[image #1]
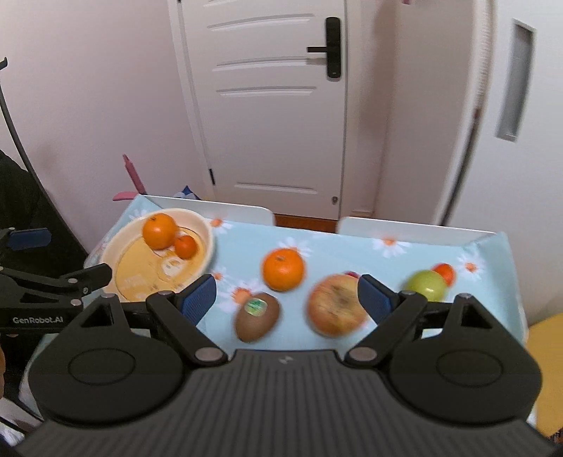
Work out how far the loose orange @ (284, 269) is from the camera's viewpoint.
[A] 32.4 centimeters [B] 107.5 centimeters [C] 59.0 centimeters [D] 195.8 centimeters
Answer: A
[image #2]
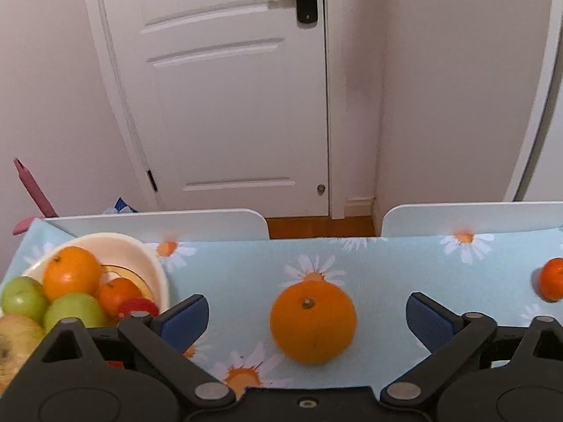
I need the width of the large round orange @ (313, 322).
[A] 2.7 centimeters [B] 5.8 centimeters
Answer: B
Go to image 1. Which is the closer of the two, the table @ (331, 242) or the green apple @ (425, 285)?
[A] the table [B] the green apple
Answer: B
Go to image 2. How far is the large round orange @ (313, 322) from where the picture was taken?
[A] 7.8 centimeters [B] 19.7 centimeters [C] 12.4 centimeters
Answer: B
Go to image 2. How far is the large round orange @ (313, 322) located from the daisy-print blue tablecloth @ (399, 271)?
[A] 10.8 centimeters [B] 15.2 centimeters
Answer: A
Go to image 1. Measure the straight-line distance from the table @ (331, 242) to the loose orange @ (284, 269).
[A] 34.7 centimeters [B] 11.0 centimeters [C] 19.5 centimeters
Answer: B
